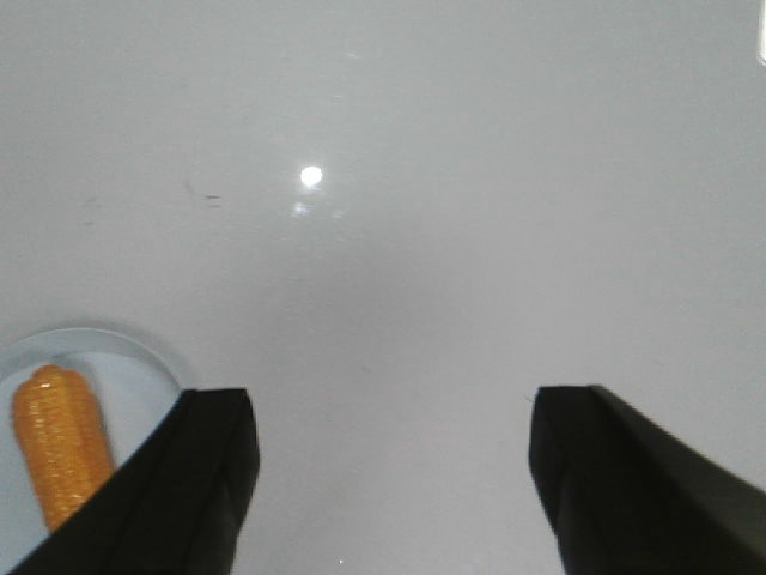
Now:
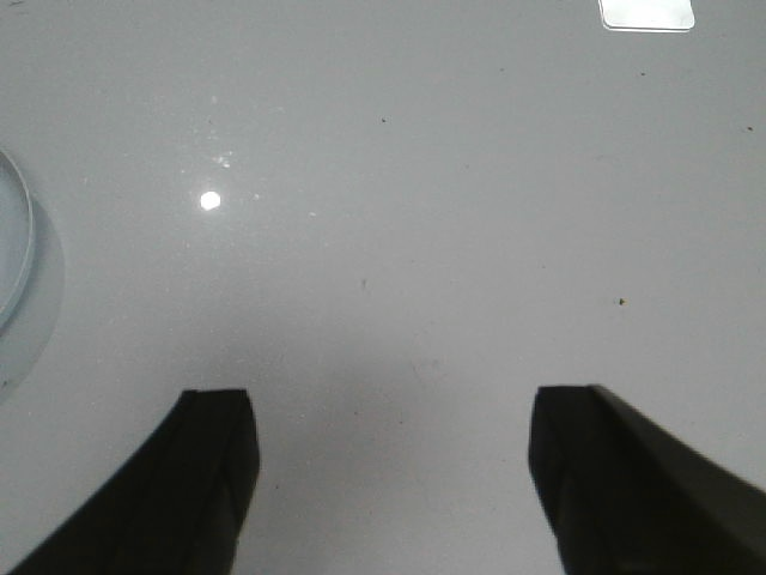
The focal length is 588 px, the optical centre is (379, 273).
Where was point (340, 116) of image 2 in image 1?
[506, 399]
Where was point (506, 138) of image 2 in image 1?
hidden
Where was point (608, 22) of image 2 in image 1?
out of view
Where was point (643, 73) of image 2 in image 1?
out of view
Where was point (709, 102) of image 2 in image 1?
out of view
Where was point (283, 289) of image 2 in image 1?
out of view
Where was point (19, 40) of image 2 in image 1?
[219, 244]
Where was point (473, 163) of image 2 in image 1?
hidden
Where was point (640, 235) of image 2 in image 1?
out of view
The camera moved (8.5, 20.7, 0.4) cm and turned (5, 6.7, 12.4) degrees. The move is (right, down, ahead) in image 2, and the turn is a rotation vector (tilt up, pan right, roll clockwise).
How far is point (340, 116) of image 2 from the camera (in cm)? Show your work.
Same point in image 1: (506, 399)
Lens distortion: small
Corrected for the turn = (506, 399) rotated by (-5, -6.7, -12.4) degrees = (467, 427)
Disparity in y = 427 − 116 = 311 px
Pixels from centre = 427 − 273 = 154 px
Depth = (focal length × move down − pixels from centre × move ahead) / disparity = (588 × 20.7 − 154 × 0.4) / 311 = (12171.6 − 61.6) / 311 = 12110 / 311 = 38.9 cm
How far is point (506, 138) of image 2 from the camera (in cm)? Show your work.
Same point in image 1: hidden, so can't triangulate
Estimated depth ≈ 38.8 cm
